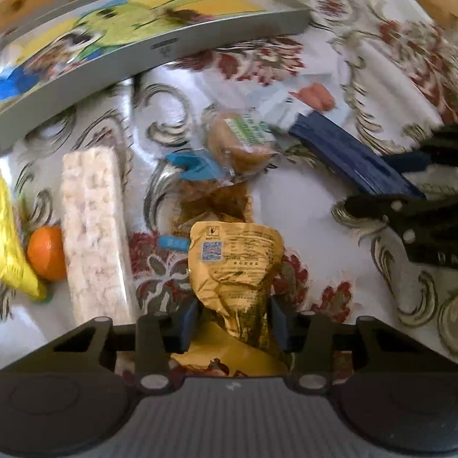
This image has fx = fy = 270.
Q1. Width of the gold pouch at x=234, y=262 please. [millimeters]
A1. Maybe 47 millimeters.

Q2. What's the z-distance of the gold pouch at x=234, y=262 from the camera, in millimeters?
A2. Estimated at 154 millimeters.

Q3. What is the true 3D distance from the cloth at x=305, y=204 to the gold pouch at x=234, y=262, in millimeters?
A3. Around 74 millimeters, point to point.

